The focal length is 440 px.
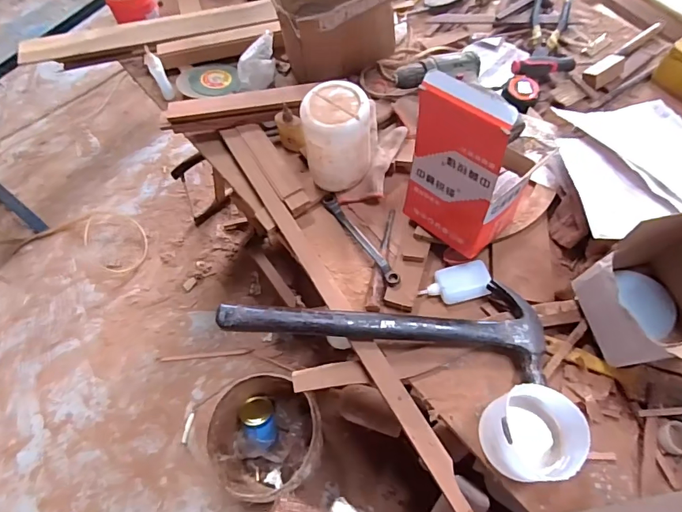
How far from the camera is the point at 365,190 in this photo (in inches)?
27.50

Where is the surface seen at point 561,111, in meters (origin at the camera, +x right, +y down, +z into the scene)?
(0.367, -0.241, 0.747)

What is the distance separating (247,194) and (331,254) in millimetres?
180

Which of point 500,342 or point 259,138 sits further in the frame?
point 259,138

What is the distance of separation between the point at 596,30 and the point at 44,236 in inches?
68.23

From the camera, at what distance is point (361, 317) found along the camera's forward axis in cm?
56.2

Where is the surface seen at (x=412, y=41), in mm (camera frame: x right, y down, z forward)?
(141, -426, 877)

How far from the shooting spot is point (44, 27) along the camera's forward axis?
1.353 m

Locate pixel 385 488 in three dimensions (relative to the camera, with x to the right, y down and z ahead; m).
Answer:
(0.114, 0.605, 1.177)

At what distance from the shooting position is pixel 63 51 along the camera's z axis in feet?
2.798

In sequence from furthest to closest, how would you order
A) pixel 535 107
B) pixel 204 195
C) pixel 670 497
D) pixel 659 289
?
pixel 204 195
pixel 535 107
pixel 659 289
pixel 670 497

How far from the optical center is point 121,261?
1.500 m

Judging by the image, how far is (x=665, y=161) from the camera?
686 mm

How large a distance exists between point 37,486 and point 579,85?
156.5 centimetres

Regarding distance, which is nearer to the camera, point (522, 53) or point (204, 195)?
point (522, 53)

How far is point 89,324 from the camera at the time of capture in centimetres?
140.8

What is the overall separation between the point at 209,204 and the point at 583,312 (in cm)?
127.9

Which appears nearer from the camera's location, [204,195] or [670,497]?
[670,497]

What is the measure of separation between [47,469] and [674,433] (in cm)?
139.4

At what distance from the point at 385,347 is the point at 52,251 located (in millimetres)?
1415

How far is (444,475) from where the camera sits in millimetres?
496

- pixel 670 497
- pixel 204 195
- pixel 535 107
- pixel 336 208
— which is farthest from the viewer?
pixel 204 195

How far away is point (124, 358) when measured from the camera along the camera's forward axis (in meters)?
1.344
